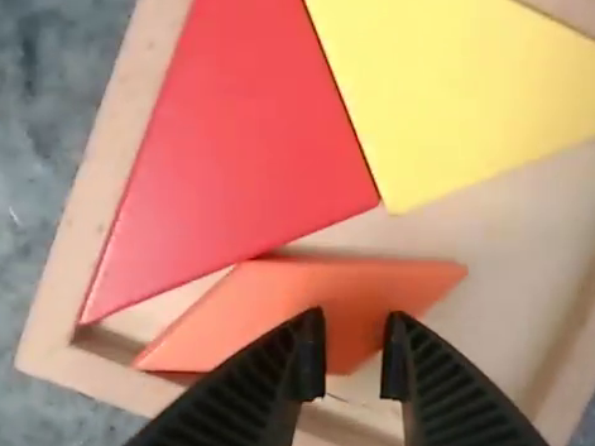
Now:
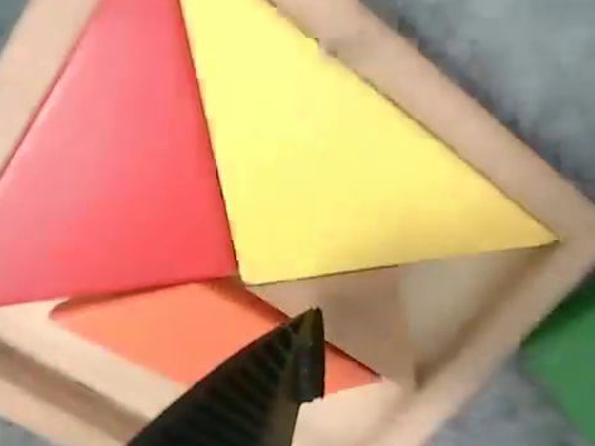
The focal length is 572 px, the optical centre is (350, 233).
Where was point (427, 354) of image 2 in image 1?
[590, 260]
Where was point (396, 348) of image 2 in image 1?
[557, 259]
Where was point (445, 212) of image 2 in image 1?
[575, 91]
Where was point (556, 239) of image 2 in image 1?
out of view
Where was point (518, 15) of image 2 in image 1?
out of view
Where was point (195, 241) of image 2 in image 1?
[336, 184]
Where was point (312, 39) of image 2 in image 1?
out of view
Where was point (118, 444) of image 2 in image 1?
hidden
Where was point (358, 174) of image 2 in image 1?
[480, 73]
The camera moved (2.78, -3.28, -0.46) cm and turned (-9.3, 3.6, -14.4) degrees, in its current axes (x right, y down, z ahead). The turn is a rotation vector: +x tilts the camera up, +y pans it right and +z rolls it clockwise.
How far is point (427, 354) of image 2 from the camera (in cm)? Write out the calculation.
Match in image 1: (590, 260)
Lens distortion: small
Without the rotation = (590, 260) rotated by (9.3, -3.6, 14.4) degrees = (546, 221)
Disparity in y = 221 − 354 = -133 px
Pixels from centre = 221 − 233 = -12 px
Depth = (focal length × move down − pixels from centre × move ahead) / disparity = (572 × (-3.28) − (-12) × (-0.46)) / (-133) = (-1876.16 − 5.52) / (-133) = -1881.68 / (-133) = 14.1 cm
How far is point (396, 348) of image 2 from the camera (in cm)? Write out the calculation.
Match in image 1: (557, 259)
Lens distortion: small
Without the rotation = (557, 259) rotated by (9.3, -3.6, 14.4) degrees = (516, 213)
Disparity in y = 213 − 348 = -135 px
Pixels from centre = 213 − 233 = -20 px
Depth = (focal length × move down − pixels from centre × move ahead) / disparity = (572 × (-3.28) − (-20) × (-0.46)) / (-135) = (-1876.16 − 9.2) / (-135) = -1885.36 / (-135) = 14.0 cm
